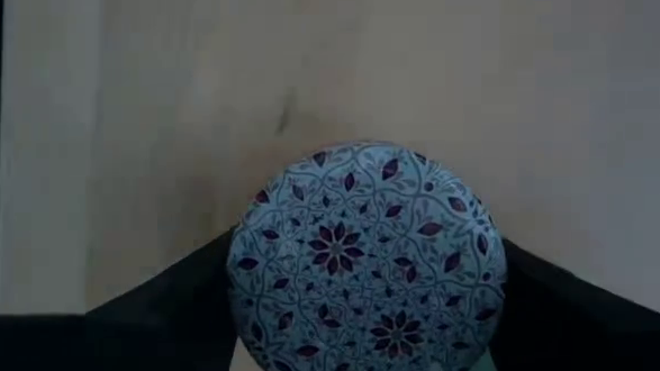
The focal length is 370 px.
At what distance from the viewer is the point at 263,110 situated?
12.5 centimetres

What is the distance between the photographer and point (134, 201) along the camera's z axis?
0.13 m

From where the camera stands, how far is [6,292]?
12.8 centimetres

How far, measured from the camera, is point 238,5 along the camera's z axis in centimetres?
12.1

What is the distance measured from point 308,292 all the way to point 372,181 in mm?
27

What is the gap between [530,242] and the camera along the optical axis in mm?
131

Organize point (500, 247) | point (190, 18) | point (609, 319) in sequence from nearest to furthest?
point (609, 319) → point (500, 247) → point (190, 18)

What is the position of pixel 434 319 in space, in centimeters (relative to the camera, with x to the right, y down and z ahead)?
(2.2, 2.9, 7.9)

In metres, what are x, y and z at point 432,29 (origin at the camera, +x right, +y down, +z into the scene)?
(0.035, -0.053, 0.124)

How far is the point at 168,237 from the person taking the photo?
0.419 feet

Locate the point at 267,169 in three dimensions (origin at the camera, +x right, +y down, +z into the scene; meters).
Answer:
(-0.022, -0.006, 0.127)

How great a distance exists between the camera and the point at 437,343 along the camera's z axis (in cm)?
8.0

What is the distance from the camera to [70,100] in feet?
0.40

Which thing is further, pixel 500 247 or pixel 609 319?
pixel 500 247

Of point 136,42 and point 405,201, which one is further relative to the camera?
point 136,42

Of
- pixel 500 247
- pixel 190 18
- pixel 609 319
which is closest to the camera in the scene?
pixel 609 319

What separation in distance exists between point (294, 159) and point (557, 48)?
0.10m

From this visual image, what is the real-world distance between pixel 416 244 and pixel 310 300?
0.03 meters

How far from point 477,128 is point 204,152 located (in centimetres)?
9.5

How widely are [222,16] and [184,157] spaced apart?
0.163 ft

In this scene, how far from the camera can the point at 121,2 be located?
120mm

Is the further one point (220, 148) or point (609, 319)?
point (220, 148)
